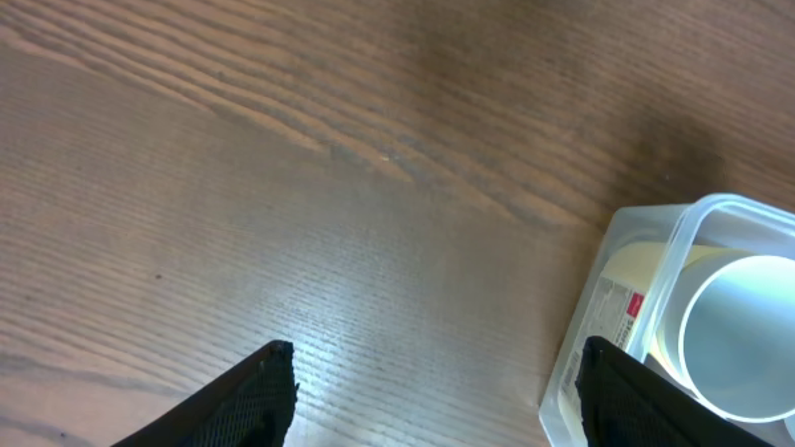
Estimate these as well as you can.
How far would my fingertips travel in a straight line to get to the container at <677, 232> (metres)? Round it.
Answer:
That's about 0.16 m.
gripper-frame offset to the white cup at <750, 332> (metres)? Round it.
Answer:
The TCP reaches the white cup at <750, 332> after a tool-frame translation of 0.17 m to the right, 0.09 m down and 0.11 m forward.
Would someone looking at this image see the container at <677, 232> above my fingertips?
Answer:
Yes.
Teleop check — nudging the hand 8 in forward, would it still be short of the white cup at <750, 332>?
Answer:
No.
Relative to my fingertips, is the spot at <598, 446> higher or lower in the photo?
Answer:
The spot at <598, 446> is lower in the photo.
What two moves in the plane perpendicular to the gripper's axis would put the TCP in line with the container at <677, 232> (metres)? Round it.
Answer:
Move 0.12 m to the right and 0.03 m down.
